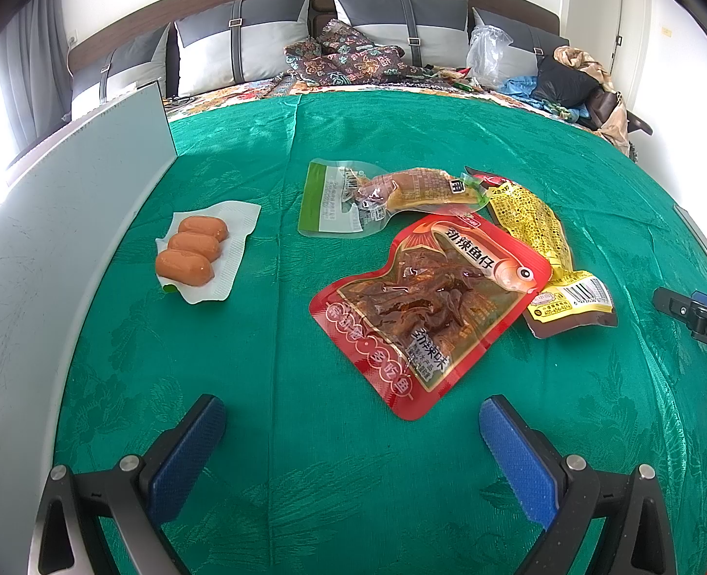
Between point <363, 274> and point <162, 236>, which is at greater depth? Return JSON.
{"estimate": "point <162, 236>"}
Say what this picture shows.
It shows robot grippers facing packaged snacks and a few small sausages laid out on a green cloth in a bedroom-like space.
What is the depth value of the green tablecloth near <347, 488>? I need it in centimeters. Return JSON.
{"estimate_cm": 9.1}
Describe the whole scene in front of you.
A green cloth is spread out with three snack packets on it, and three small sausages lie on a white piece of paper to the left. Two dark gripper arms with blue pads reach in from the bottom. Behind the cloth are grey and white cushions, some patterned fabric and a pile of bags and clothes.
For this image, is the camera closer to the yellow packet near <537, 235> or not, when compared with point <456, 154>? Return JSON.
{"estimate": true}
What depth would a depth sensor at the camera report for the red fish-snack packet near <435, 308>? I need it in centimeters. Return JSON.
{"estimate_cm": 13.3}
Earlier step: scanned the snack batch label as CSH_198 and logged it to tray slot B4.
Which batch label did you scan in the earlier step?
The batch label I scanned was CSH_198.
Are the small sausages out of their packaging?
Yes, they are lying unwrapped on a white sheet.
